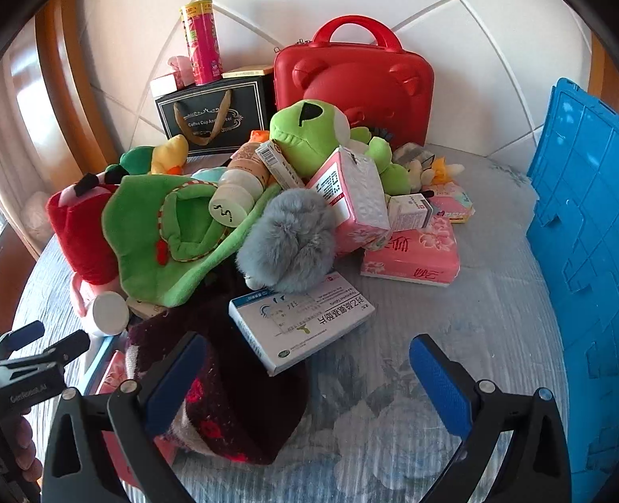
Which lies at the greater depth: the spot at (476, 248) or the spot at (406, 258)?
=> In this photo, of the spot at (476, 248) and the spot at (406, 258), the more distant one is the spot at (476, 248).
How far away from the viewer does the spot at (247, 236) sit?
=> The camera is separated from the spot at (247, 236) by 0.20 meters.
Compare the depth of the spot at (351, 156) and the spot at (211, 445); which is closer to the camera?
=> For the spot at (351, 156) versus the spot at (211, 445), closer to the camera is the spot at (211, 445).
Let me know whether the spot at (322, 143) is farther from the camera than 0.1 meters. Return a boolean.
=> true
